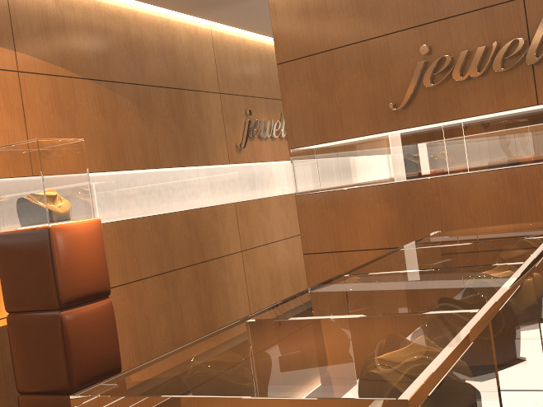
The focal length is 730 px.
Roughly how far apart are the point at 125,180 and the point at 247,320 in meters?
4.49

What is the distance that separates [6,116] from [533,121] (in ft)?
11.9

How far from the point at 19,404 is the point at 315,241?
2836 millimetres

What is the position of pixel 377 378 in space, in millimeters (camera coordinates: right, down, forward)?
(159, 263, 1100)

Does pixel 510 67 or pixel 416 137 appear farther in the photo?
pixel 416 137

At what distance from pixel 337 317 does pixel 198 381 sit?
0.49 metres

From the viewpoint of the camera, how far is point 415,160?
222 inches

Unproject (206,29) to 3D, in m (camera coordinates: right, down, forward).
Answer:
(-0.67, -1.79, 7.51)

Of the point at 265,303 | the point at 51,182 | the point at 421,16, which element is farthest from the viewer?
the point at 265,303

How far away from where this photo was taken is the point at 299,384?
113cm

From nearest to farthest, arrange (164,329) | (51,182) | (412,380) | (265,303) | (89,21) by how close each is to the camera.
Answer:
1. (412,380)
2. (51,182)
3. (89,21)
4. (164,329)
5. (265,303)

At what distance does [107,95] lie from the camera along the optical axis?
5970 millimetres

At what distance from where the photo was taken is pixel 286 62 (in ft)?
20.6

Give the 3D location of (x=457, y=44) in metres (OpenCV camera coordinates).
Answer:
(1.36, -1.16, 5.35)

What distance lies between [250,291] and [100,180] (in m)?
2.49

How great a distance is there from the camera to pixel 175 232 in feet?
21.7

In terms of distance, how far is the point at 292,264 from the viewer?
865 cm

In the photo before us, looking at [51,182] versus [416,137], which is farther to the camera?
[416,137]

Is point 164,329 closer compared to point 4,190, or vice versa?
point 4,190

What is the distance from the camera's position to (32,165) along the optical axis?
165 inches

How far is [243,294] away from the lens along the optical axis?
7.56 metres

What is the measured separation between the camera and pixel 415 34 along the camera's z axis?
5535 mm

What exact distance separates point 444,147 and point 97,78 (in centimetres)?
279
